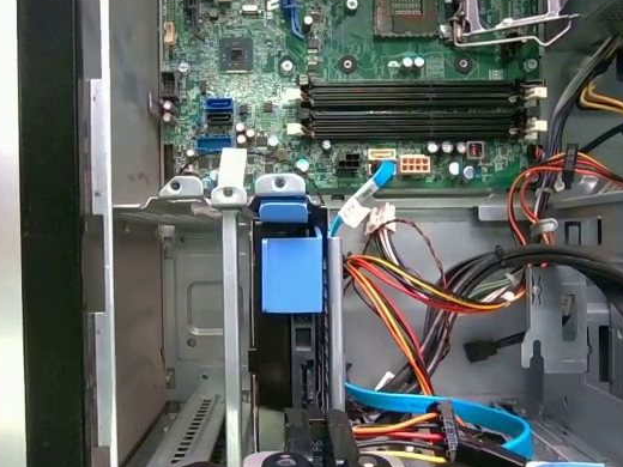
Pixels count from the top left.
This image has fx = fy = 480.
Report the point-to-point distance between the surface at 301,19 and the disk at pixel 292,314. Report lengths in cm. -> 21.9cm.
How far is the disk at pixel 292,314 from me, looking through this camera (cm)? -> 17.0cm.
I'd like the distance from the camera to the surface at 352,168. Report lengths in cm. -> 30.2cm.
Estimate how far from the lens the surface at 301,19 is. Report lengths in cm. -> 31.0cm.
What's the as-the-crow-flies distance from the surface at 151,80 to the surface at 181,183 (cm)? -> 15.6cm.
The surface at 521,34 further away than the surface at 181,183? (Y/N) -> Y.
